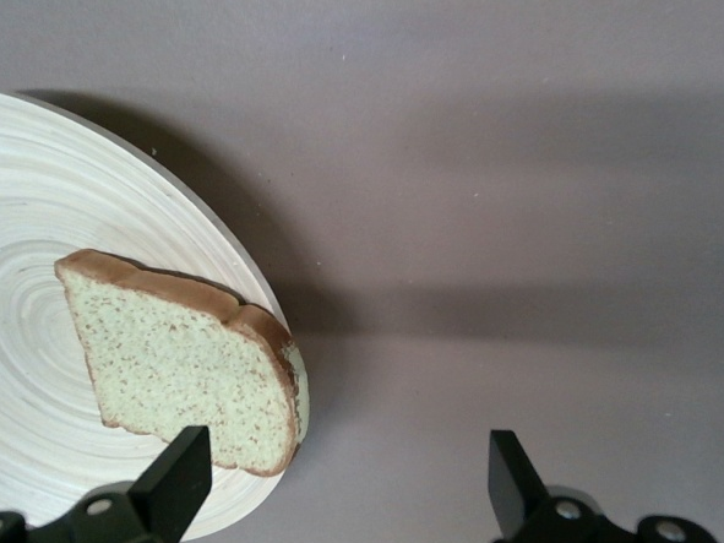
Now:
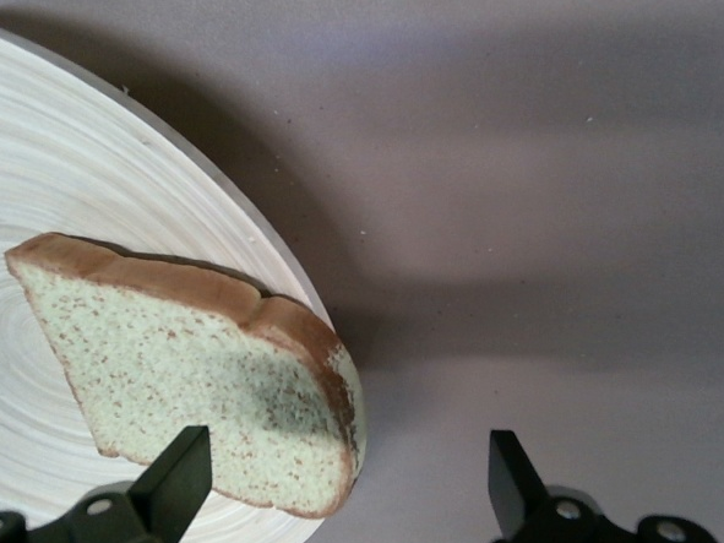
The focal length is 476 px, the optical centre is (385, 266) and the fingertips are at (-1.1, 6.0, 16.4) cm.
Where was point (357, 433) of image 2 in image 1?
[300, 405]
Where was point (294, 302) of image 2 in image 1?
[262, 309]
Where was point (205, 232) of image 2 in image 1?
[202, 256]
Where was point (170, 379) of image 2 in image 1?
[168, 362]
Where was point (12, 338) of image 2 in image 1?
[43, 328]
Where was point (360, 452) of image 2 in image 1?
[303, 421]
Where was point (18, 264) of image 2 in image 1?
[64, 270]
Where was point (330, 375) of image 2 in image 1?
[281, 361]
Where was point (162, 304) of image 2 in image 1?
[168, 305]
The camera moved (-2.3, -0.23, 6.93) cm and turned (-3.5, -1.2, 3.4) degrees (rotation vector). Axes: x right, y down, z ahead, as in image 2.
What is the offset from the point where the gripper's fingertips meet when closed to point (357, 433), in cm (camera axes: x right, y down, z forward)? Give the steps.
Same point in image 1: (300, 405)
Lens distortion: small
With the camera's turn undone = (300, 405) rotated by (3.5, 1.2, -3.4) degrees = (319, 378)
Shift in y = 378 - 433 = -55 px
Pixels from centre = 378 - 266 = 112 px
Depth = (focal length * move down - pixels from centre * move ahead) / shift = (476 * (-0.23) - 112 * 6.93) / (-55) = (-109.48 - 776.16) / (-55) = -885.64 / (-55) = 16.1 cm
Right of the camera = (x - centre x) * depth / focal length = (357 - 385) * 16.1 / 476 = -0.9 cm
Down from the camera = (y - centre y) * depth / focal length = (433 - 266) * 16.1 / 476 = 5.6 cm
From the fingertips = (right, down, depth) - fingertips = (-0.9, 5.6, 16.1) - (-1.1, 6.0, 16.4) = (0.2, -0.4, -0.3) cm
Between the fingers? yes
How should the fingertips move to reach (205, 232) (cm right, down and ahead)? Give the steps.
Same point in image 1: (202, 256)
Lens distortion: small
With the camera's turn undone = (202, 256) rotated by (3.5, 1.2, -3.4) degrees = (212, 238)
Shift in x = 212 - 205 = 7 px, too small to triangulate
Estimated depth ~ 15.9 cm
Right of the camera = (x - centre x) * depth / focal length = (205 - 385) * 15.9 / 476 = -6.0 cm
Down from the camera = (y - centre y) * depth / focal length = (232 - 266) * 15.9 / 476 = -1.1 cm
From the fingertips = (right, down, depth) - fingertips = (-6.0, -1.1, 15.9) - (-1.1, 6.0, 16.4) = (-4.9, -7.1, -0.5) cm
Between the fingers? no
